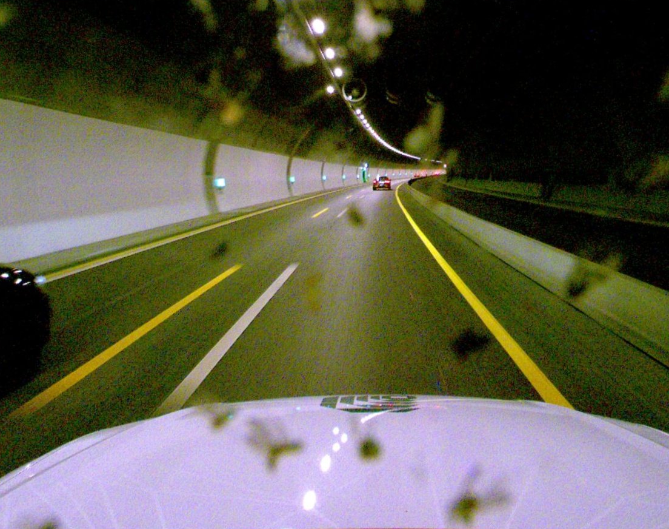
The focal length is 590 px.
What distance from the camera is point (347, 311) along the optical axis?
6665 millimetres

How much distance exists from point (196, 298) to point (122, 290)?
4.16 feet

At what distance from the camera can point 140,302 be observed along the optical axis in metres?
7.52

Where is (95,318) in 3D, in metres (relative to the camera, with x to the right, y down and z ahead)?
(-2.60, 0.56, 6.72)

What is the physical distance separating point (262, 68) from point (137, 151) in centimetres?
806

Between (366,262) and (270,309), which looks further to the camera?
(366,262)

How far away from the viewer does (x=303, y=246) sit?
12.7 m

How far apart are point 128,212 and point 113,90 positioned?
365cm

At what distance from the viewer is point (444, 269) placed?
9235mm

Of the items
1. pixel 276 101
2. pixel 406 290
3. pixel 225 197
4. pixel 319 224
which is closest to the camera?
pixel 406 290

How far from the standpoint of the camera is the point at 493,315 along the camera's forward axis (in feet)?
21.0

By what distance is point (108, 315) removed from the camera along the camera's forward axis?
6.93 meters

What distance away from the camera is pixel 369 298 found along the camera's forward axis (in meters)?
7.35

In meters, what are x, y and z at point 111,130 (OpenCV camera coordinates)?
(-5.85, -3.48, 15.34)

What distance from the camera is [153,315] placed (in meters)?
6.80

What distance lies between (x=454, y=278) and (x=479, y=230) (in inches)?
168

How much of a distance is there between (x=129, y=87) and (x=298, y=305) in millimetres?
10757

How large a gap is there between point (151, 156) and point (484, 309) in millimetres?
14488

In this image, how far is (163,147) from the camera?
762 inches

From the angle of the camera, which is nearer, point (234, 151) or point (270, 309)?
point (270, 309)

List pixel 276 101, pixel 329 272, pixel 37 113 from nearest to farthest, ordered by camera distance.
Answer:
pixel 329 272
pixel 37 113
pixel 276 101

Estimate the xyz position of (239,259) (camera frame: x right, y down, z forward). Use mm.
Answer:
(-1725, -116, 10935)

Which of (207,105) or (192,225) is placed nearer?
(192,225)
